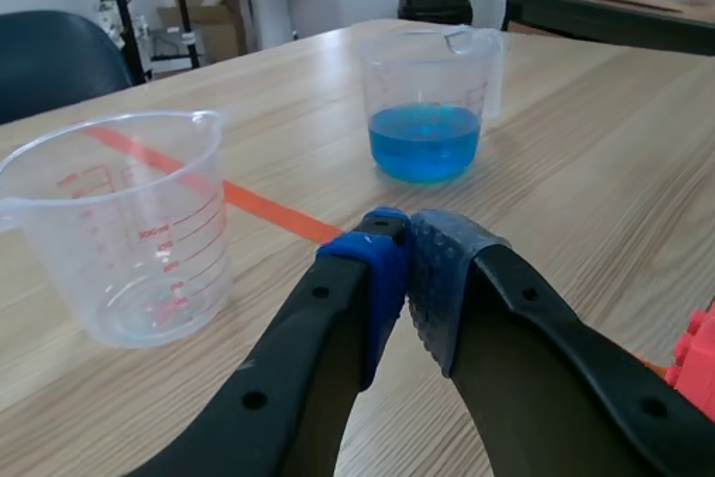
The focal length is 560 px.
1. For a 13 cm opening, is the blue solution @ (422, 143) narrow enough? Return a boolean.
True
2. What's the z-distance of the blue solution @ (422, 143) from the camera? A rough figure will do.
37 cm
